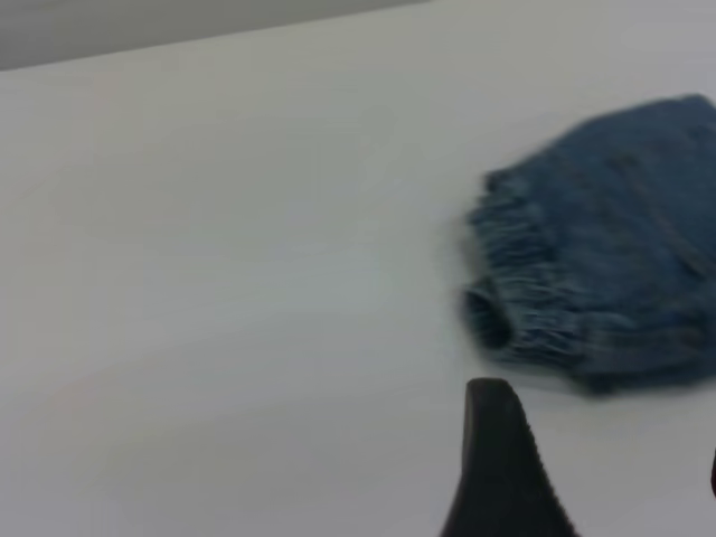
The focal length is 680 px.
I'd like the distance from the camera to the point at column 317, row 273. Answer: About 509 mm
what is distance of the point at column 291, row 430 to the camera Answer: About 436 mm
Which of the two, the point at column 265, row 263 or the point at column 187, row 507, is further from the camera? Answer: The point at column 265, row 263
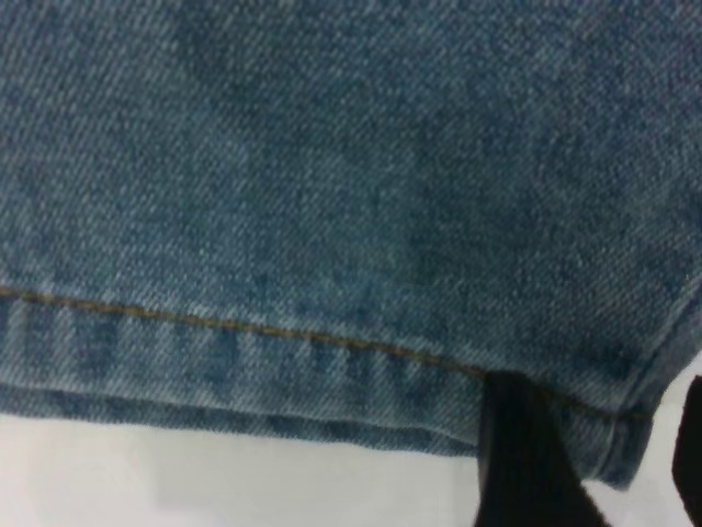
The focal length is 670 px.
I'd like the distance from the camera to the point at column 684, row 300. Answer: About 106 mm
what is distance of the point at column 242, row 503 to the camera Answer: About 131 mm
Which of the two, the point at column 599, row 503 or the point at column 457, row 302, is further from the camera? Answer: The point at column 599, row 503
